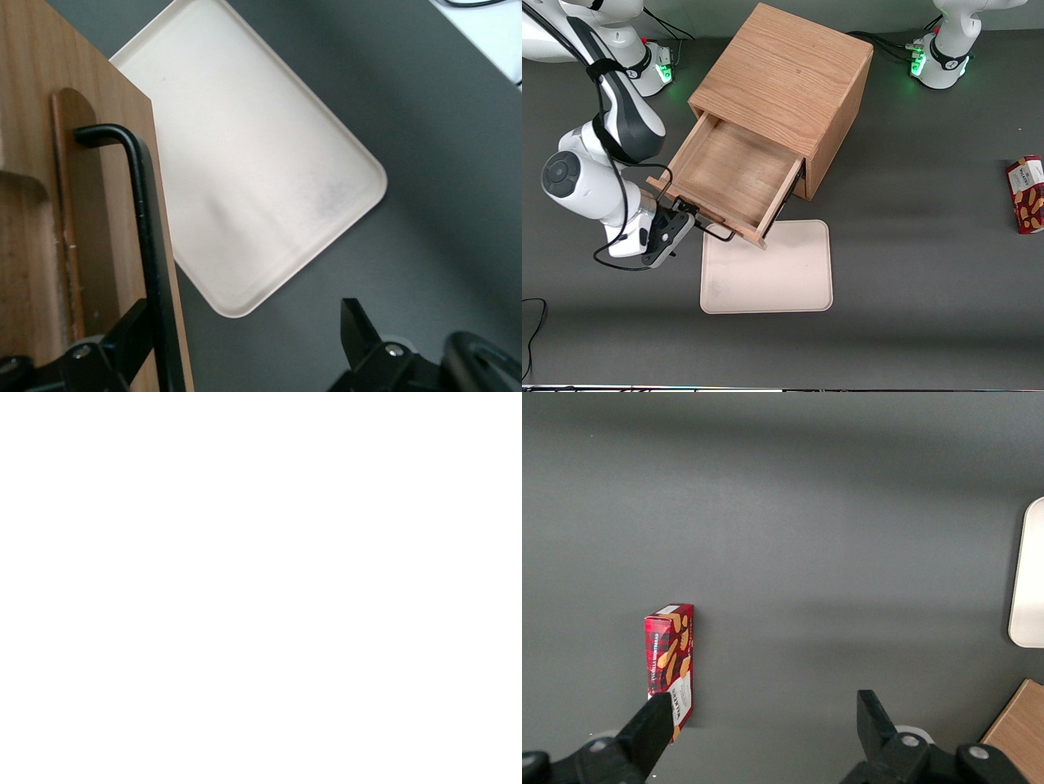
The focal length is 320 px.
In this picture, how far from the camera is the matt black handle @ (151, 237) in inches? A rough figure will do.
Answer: The matt black handle @ (151, 237) is at a depth of 6 inches.
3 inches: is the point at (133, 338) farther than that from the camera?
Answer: Yes.
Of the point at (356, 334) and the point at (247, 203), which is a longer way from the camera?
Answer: Between the point at (356, 334) and the point at (247, 203), the object deeper in the scene is the point at (247, 203).
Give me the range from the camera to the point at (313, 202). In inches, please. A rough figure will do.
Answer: By my estimate, the point at (313, 202) is 16 inches from the camera.
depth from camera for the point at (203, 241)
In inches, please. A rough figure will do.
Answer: The image puts the point at (203, 241) at a depth of 16 inches.
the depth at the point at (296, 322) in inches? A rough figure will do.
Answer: The z-distance from the camera to the point at (296, 322) is 15 inches.
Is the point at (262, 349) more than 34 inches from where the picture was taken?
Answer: No.
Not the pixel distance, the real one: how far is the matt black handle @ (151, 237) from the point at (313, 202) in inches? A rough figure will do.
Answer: As the crow flies, the matt black handle @ (151, 237) to the point at (313, 202) is 11 inches.
